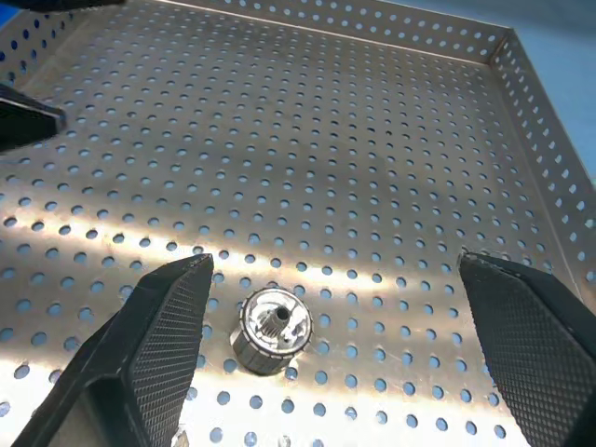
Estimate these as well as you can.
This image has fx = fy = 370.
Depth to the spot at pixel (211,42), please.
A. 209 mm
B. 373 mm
B.
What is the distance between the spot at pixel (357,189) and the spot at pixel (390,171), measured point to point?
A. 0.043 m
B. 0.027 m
A.
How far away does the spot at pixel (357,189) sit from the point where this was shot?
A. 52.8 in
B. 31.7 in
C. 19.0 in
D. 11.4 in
D.
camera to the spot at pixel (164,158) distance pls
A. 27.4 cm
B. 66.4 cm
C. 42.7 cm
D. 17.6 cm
A.
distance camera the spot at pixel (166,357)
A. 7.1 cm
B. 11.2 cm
A.
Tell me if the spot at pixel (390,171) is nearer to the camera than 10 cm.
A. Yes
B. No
B.
